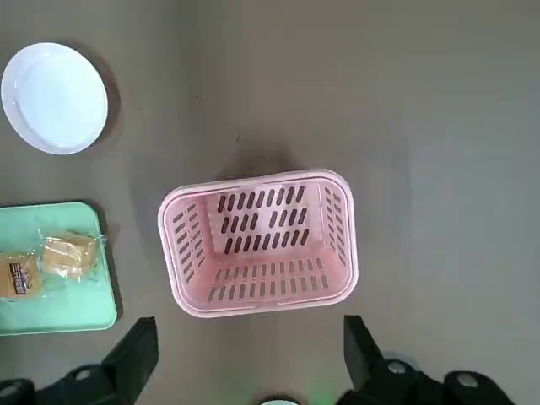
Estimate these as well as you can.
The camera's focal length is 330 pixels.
Input: Does point 159,23 lie farther from the camera than point 36,254? Return JSON.
Output: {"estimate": false}
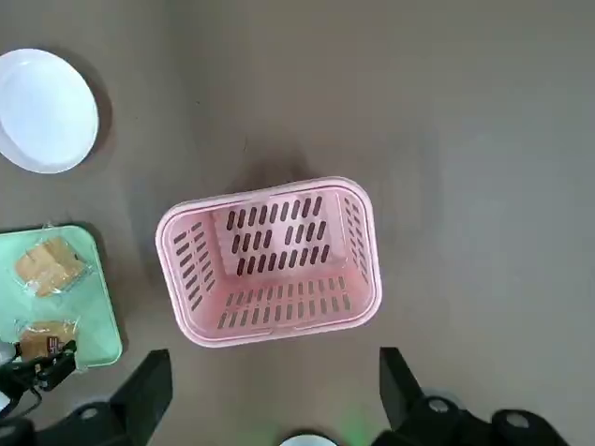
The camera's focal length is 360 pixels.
Input: Does point 580,82 lie farther from the camera than point 206,209? Return JSON.
Output: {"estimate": true}
